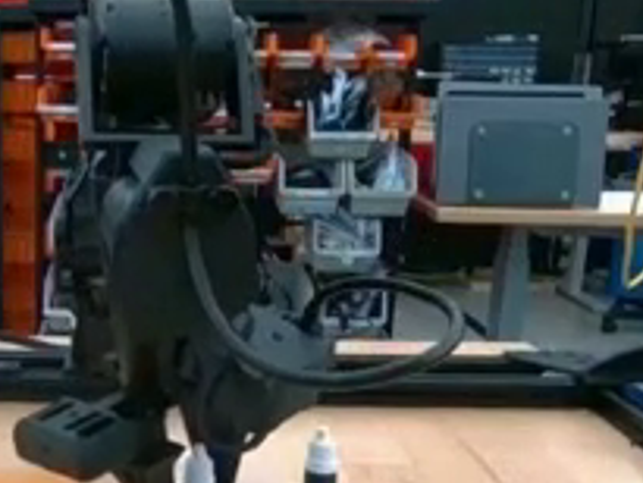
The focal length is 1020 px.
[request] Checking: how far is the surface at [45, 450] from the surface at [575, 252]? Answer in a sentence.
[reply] The Euclidean distance from the surface at [45, 450] to the surface at [575, 252] measures 12.1 feet.
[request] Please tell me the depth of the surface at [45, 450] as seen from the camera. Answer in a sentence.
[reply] In this image, the depth of the surface at [45, 450] is roughly 1.5 feet.
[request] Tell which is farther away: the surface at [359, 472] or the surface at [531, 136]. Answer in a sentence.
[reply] As for the surface at [359, 472] and the surface at [531, 136], the farther away is the surface at [531, 136].
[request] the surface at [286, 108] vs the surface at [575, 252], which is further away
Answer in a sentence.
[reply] Of the surface at [286, 108] and the surface at [575, 252], the one with the larger depth is the surface at [575, 252].
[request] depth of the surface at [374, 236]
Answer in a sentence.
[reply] The photo places the surface at [374, 236] at a depth of 7.7 feet.
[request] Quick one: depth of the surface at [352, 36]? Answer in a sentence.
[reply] In this image, the depth of the surface at [352, 36] is roughly 7.7 feet.
